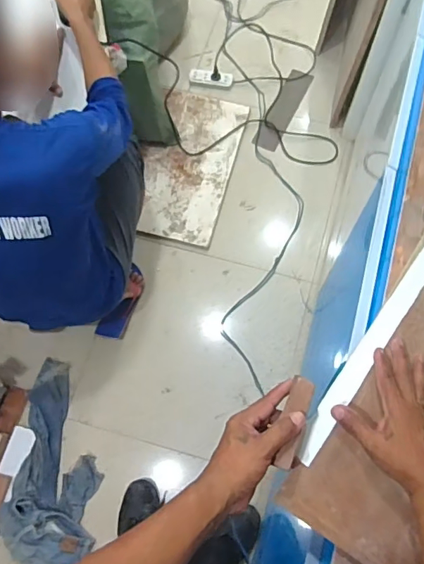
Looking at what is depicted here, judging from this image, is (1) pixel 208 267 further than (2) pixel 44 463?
Yes

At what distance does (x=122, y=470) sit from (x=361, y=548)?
95.0 cm

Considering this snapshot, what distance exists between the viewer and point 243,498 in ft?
1.668

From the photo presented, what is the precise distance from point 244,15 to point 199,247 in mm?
1023

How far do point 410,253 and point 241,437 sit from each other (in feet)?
1.190

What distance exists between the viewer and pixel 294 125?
1721 millimetres

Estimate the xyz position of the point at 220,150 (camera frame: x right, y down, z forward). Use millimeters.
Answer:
(35, -448, 1654)

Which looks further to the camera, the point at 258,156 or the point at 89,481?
the point at 258,156

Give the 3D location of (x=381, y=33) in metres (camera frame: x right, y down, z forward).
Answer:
(0.449, -0.654, 1.254)

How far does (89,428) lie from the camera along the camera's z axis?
1.407m

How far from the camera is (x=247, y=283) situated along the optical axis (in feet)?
4.998

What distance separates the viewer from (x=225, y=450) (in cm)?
51.8

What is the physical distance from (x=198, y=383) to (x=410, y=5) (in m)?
1.139

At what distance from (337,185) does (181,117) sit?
59.0 centimetres

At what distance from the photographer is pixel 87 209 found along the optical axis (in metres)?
1.013

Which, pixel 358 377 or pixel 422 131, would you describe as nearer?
pixel 358 377

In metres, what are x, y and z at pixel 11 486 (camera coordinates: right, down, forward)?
(-0.539, 0.558, 1.321)

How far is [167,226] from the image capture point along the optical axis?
158.8cm

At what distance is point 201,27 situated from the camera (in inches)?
72.24

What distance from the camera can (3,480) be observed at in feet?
4.392

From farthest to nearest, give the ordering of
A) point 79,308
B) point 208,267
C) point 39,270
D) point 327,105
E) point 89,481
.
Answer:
point 327,105 → point 208,267 → point 89,481 → point 79,308 → point 39,270

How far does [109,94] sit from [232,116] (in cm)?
72.2

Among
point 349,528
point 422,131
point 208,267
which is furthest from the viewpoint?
point 208,267
